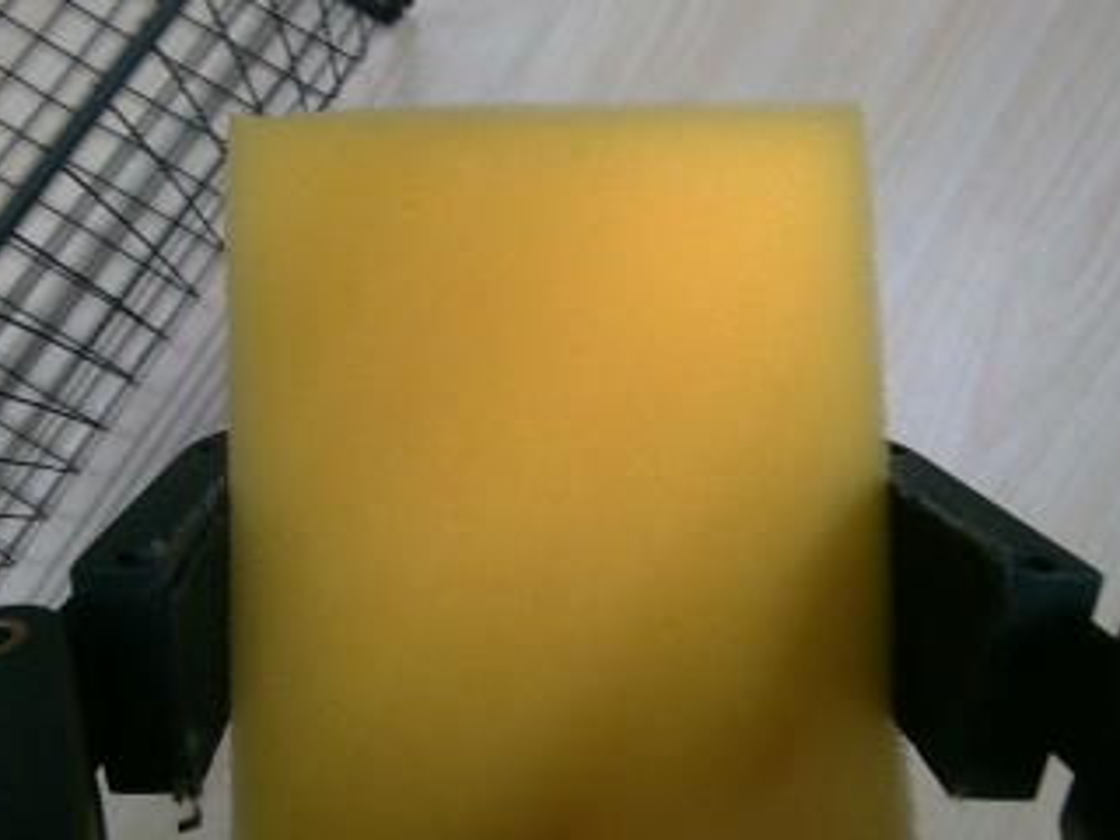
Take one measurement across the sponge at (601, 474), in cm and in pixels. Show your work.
True span ≈ 6.7 cm
Edges: (232, 474), (883, 474)
Span in the image = 883 - 232 = 651 px
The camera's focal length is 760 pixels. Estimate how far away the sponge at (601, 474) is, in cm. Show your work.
Depth = focal length * true span / span in the image = 760 * 6.7 / 651 = 7.8 cm
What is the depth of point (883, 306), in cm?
20.2
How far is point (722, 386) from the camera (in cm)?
7.6
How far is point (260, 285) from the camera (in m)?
0.076
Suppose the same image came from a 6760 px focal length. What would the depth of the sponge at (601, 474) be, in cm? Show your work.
Depth = focal length * true span / span in the image = 6760 * 6.7 / 651 = 69.6 cm
